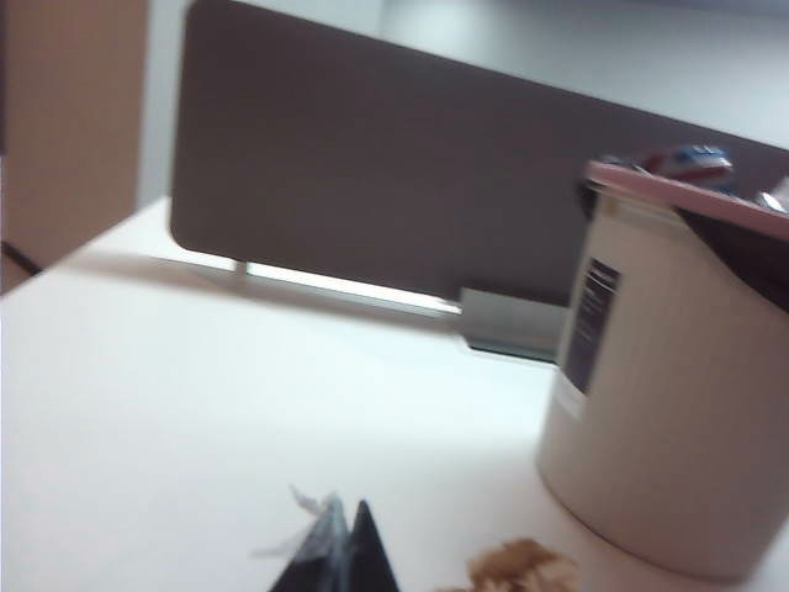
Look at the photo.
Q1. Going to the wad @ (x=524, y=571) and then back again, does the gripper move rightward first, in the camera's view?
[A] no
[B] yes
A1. [B]

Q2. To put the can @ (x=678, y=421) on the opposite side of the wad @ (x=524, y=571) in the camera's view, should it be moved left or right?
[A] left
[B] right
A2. [A]

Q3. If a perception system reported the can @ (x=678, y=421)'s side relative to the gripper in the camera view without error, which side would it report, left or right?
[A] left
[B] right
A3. [B]

